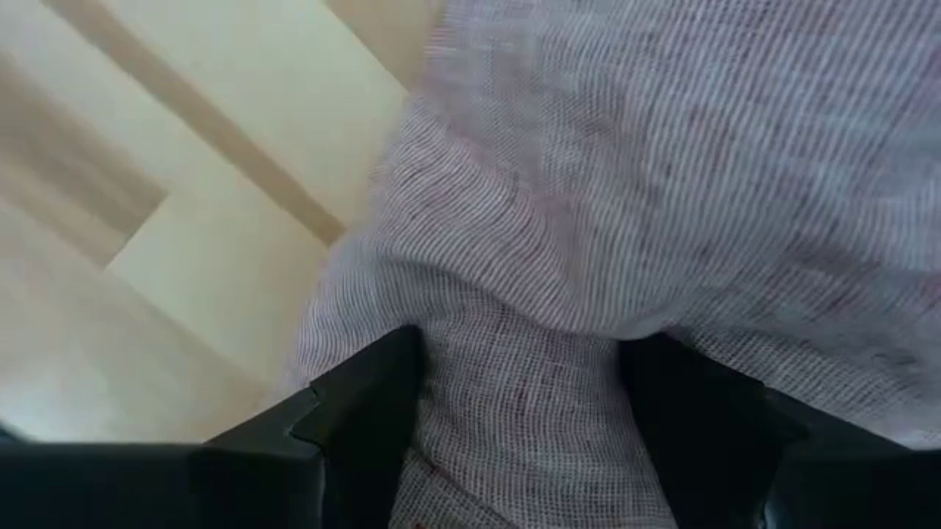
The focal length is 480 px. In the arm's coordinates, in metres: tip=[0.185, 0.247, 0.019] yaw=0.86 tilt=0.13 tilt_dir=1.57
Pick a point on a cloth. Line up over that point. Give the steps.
Cloth: at (518, 316)
Going straight down, the gripper lands at: (522, 348)
Gap right in the image ≈ -0.002 m
Gap up in the image ≈ 0.011 m
Image right, in the arm's axes = (cos(yaw), sin(yaw)) = (cos(0.86), sin(0.86)) = (0.652, 0.758)
Image up, in the arm's axes = (-sin(yaw), cos(yaw)) = (-0.758, 0.652)
Move = gap right · image right + gap up · image up = -0.002 · (0.652, 0.758) + 0.011 · (-0.758, 0.652) = (-0.010, 0.006) m
Target = tip + move = (0.185, 0.247) + (-0.010, 0.006) = (0.175, 0.253) m
Distance to move = √((-0.010)² + 0.006²) = 0.012 m
Lined up already (within 0.02 m)? 0.012 < 0.02, so yes
